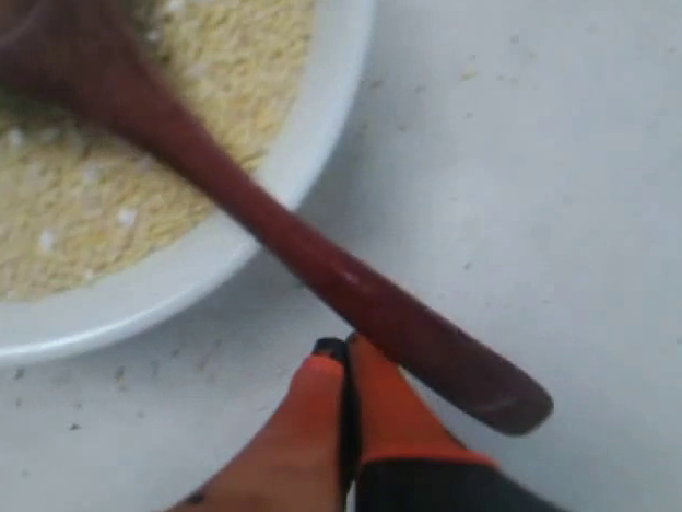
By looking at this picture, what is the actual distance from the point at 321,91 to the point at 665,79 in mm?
125

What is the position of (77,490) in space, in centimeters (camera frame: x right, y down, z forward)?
(-8.0, 7.1, 16.8)

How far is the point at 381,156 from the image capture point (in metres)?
0.154

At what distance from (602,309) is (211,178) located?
147 mm

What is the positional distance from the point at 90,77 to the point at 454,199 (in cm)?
10.6

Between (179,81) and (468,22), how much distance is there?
8.7 centimetres

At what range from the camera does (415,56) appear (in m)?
0.147

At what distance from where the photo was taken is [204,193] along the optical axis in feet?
0.334

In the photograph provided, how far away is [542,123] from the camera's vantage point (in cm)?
16.1

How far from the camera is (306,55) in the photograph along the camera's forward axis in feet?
0.322

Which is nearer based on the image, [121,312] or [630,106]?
[121,312]

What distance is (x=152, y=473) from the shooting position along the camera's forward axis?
17.1cm

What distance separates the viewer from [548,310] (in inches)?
7.19

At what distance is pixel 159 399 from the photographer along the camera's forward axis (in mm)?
164

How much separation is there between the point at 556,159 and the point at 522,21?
0.139ft

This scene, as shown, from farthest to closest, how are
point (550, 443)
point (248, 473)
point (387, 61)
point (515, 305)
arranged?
point (550, 443)
point (515, 305)
point (387, 61)
point (248, 473)

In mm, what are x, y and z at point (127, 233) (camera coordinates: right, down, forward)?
(-41, -4, 105)

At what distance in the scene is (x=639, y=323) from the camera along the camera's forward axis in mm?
192

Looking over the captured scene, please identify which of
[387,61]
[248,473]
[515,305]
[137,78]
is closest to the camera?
[248,473]

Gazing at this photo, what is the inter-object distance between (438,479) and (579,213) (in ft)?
0.429

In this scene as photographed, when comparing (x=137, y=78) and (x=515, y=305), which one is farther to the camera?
(x=515, y=305)

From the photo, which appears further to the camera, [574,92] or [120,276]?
[574,92]

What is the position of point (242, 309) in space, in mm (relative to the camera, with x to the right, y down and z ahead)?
(-29, 16, 161)
